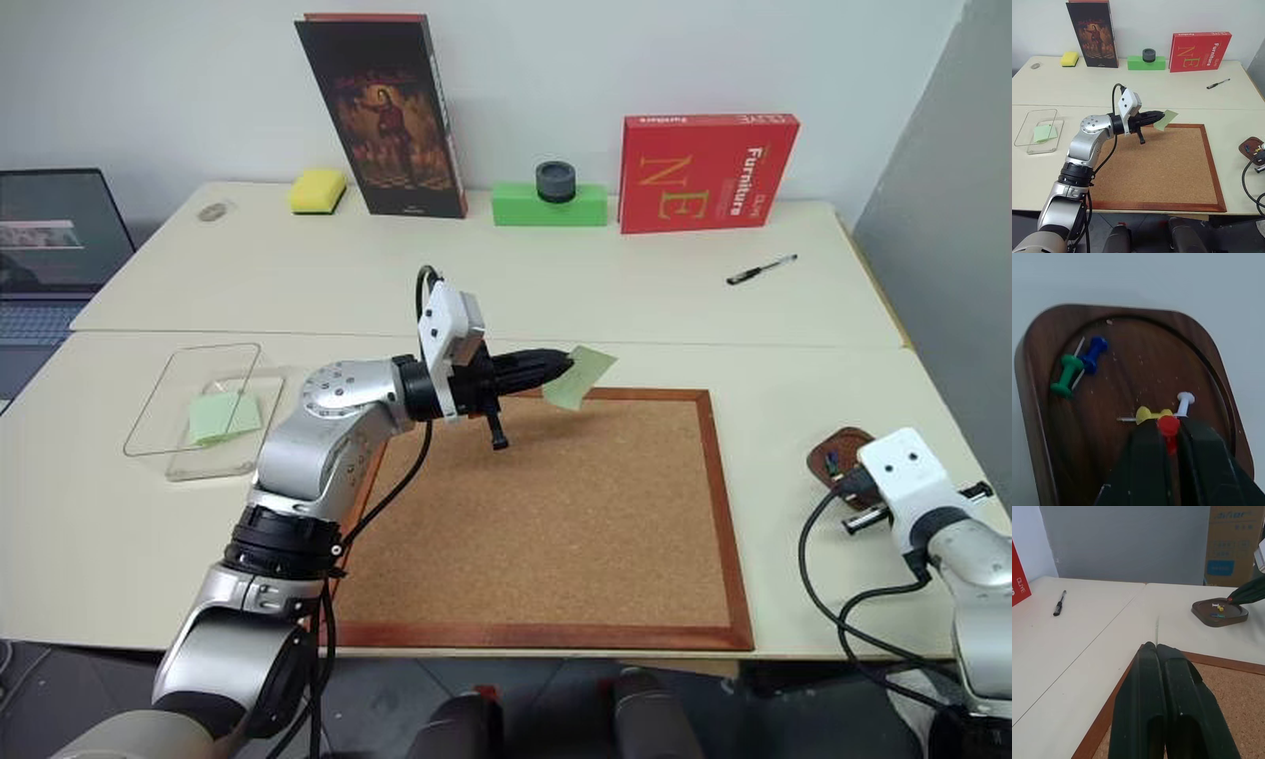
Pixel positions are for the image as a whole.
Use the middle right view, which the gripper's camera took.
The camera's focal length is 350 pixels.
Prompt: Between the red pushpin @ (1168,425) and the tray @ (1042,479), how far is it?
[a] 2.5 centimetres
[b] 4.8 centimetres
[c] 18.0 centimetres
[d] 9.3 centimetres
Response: b

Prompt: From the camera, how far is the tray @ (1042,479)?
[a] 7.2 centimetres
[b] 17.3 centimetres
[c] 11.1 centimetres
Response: c

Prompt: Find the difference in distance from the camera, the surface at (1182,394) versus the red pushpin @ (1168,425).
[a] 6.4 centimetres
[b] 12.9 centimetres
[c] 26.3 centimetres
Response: a

